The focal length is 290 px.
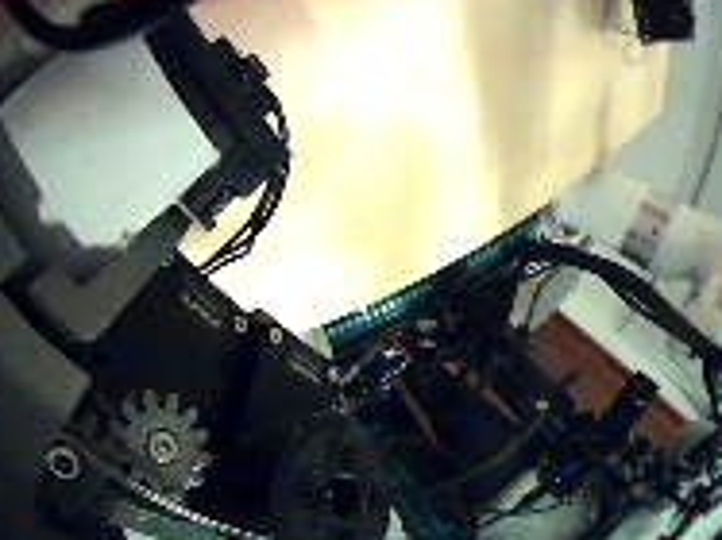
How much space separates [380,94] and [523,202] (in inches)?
7.60

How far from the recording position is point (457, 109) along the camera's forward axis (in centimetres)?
15.2

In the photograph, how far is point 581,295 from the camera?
1.364m

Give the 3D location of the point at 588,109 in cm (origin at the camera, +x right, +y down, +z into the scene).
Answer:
(24.1, -13.8, 22.2)

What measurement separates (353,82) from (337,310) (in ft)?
0.524

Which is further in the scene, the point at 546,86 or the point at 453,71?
the point at 546,86

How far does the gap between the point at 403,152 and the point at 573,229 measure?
0.347 metres

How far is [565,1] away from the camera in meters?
0.129

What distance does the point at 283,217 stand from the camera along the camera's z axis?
15.2 cm

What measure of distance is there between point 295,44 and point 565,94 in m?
0.237

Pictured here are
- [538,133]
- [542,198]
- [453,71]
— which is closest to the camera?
[453,71]

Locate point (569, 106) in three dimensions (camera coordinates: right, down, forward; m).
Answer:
(0.196, -0.128, 0.202)

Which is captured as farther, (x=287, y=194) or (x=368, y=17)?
(x=287, y=194)

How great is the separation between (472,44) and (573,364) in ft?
5.292

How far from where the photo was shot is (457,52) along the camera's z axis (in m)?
0.125

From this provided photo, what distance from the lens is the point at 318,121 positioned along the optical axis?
123 mm

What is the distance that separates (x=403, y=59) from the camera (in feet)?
0.384

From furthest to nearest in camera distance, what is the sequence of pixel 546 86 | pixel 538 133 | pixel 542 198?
pixel 542 198 → pixel 538 133 → pixel 546 86

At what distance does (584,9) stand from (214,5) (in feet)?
0.947

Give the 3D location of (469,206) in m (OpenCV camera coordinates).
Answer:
(0.083, -0.044, 0.215)

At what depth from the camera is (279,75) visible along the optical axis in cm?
10.1

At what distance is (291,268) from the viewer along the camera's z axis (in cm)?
17.8

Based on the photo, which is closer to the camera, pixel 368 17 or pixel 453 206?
pixel 368 17
